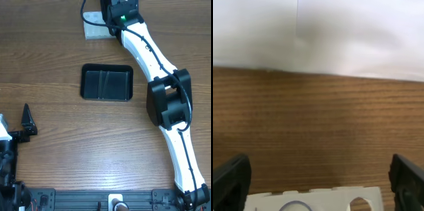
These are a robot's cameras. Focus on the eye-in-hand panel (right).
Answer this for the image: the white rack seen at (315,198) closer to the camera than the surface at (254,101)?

yes

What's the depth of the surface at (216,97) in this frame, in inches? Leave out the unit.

9.0

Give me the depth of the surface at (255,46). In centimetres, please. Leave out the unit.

21.8

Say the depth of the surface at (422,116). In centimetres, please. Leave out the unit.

25.5

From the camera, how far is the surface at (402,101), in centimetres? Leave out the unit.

26.2

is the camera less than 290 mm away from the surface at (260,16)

yes

